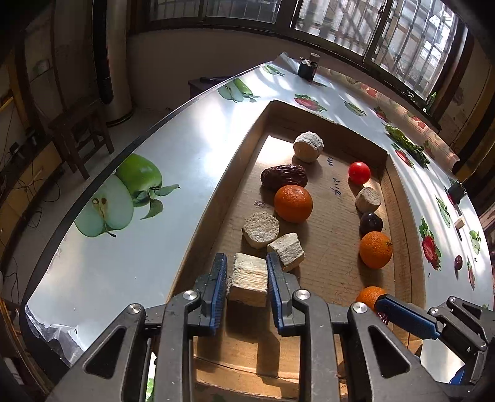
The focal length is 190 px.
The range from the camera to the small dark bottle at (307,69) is 46.5 centimeters.
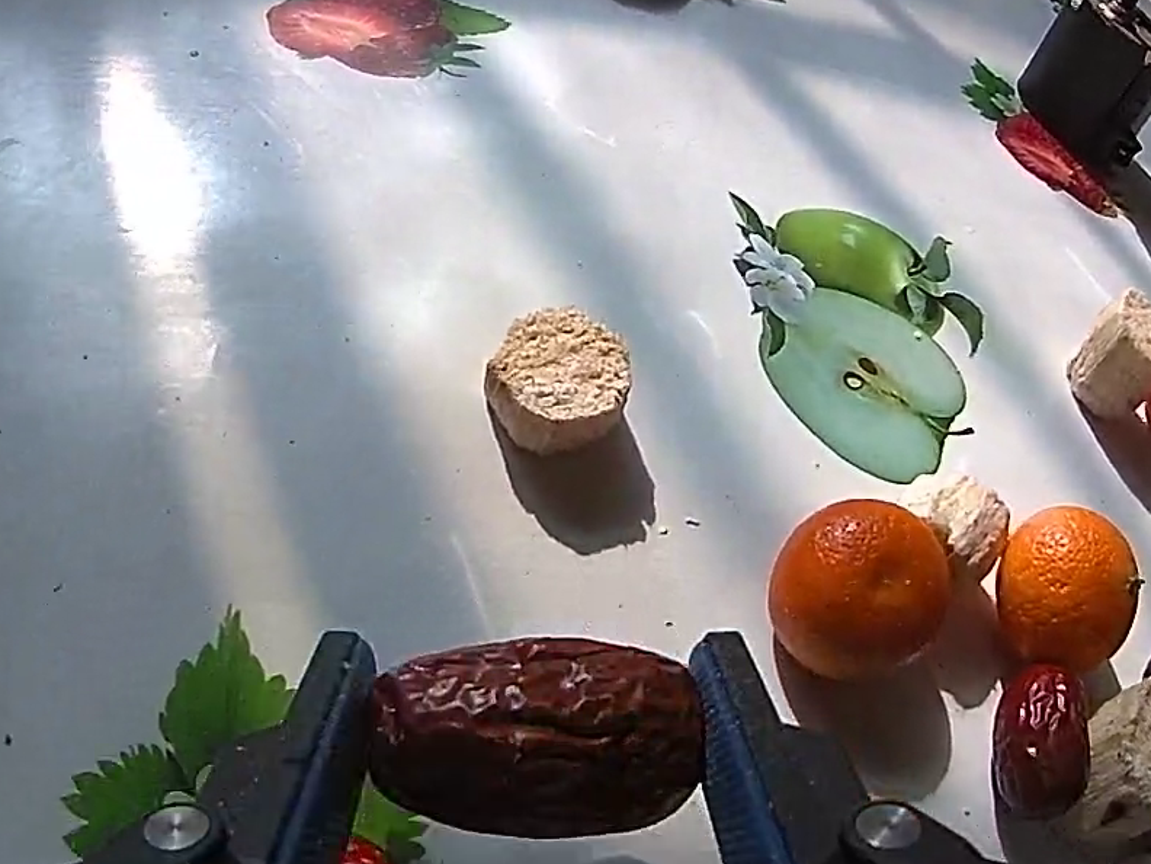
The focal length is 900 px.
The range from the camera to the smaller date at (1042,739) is 14.1 centimeters.
